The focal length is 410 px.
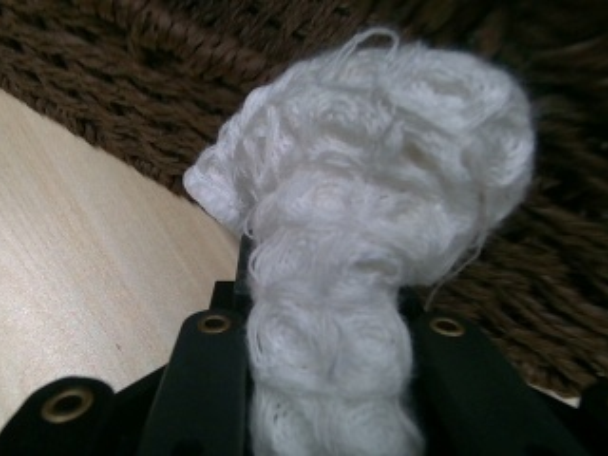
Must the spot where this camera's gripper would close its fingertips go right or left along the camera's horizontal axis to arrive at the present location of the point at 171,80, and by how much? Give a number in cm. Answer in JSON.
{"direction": "left", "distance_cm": 2.9}

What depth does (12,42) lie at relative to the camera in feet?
0.378

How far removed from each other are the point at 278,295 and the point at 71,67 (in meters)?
0.092

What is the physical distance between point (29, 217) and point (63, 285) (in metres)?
0.027

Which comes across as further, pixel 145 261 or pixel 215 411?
pixel 145 261

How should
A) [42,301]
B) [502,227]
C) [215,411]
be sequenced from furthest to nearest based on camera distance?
[42,301] > [502,227] > [215,411]

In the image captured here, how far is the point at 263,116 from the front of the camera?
0.070m

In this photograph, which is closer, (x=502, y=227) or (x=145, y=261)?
(x=502, y=227)

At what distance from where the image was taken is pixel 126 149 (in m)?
0.132

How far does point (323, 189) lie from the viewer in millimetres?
69

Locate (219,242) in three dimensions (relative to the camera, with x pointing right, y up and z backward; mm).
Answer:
(-29, -5, -138)

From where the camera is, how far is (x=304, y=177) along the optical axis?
0.230 feet

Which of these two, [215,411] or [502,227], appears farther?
[502,227]

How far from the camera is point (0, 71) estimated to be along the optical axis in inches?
5.27

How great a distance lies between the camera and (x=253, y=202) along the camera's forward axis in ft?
0.268

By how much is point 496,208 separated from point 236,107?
0.156 feet

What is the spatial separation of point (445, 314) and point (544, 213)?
0.081ft

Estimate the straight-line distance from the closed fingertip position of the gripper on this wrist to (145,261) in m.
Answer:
0.053

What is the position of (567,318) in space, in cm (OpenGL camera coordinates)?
(5.2, -1.8, -8.8)

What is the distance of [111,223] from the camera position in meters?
0.133

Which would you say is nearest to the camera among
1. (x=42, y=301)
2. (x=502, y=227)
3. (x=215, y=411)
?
(x=215, y=411)

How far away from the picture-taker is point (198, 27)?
8.0 centimetres

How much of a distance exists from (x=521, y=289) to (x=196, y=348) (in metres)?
0.064

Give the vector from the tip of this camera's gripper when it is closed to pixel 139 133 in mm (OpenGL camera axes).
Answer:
(-48, 35, -8)

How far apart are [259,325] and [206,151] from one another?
0.136 feet

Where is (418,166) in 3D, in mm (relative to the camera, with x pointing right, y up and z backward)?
(18, 10, -66)

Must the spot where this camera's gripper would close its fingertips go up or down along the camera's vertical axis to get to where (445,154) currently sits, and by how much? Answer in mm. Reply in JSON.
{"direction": "up", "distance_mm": 17}
